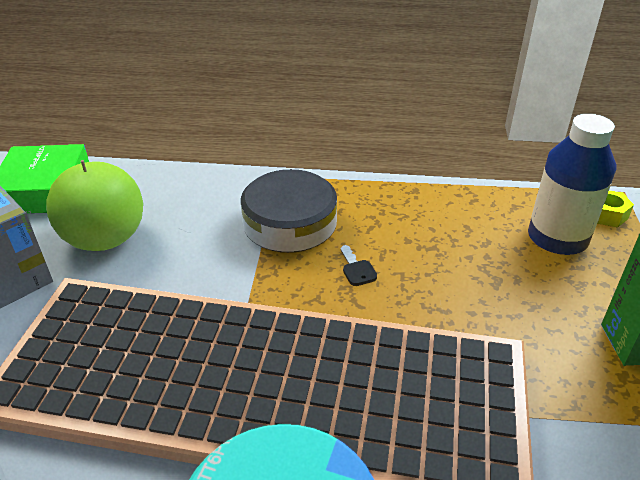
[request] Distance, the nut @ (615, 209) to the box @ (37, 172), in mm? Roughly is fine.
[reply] 533
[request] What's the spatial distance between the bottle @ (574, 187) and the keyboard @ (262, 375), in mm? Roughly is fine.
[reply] 283
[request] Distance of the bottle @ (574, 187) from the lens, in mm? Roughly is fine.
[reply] 490
